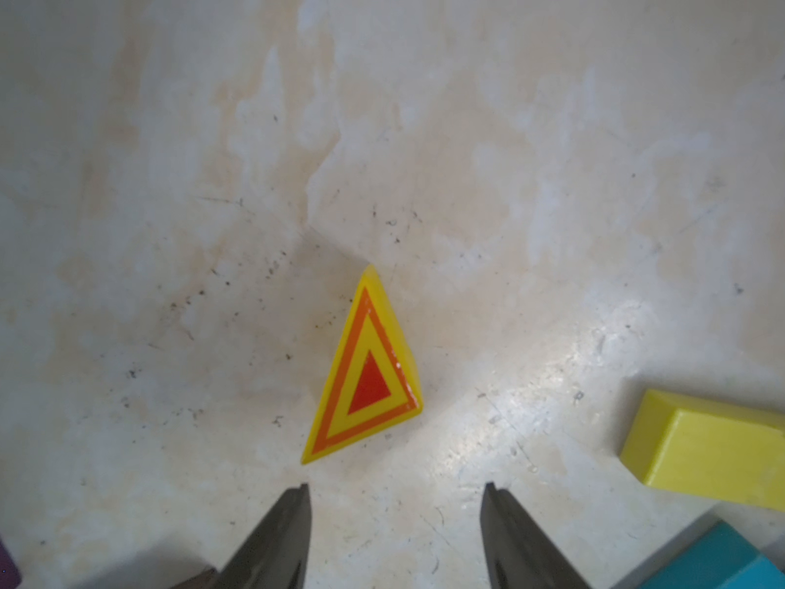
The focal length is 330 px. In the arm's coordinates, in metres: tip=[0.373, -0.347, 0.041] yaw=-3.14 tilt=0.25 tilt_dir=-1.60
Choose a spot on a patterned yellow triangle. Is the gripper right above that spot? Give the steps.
Patterned yellow triangle: pixel (362, 372)
Where the gripper would land: (386, 447)
Offset right in the picture ≈ -0.006 m
Offset up in the picture ≈ 0.037 m
Picture right, in the arm's axes = (cos(yaw), sin(yaw)) = (cos(-3.14), sin(-3.14)) = (-1.000, -0.002)
Picture up, in the arm's axes = (-sin(yaw), cos(yaw)) = (0.002, -1.000)
Move = offset right × picture right + offset up × picture up = -0.006 × (-1.000, -0.002) + 0.037 × (0.002, -1.000) = (0.006, -0.037) m
Target = tip + move = (0.373, -0.347) + (0.006, -0.037) = (0.379, -0.384) m
Distance to move = √(0.006² + (-0.037)²) = 0.037 m
Lined up (within 0.02 m)? 0.037 ≥ 0.02, so no
